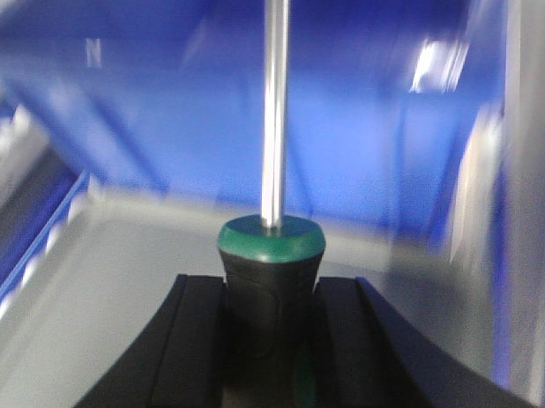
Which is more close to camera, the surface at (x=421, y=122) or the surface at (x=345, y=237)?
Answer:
surface at (x=421, y=122)
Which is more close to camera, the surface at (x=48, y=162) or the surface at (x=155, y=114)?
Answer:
surface at (x=155, y=114)
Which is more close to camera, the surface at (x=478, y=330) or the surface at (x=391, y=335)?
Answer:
surface at (x=391, y=335)
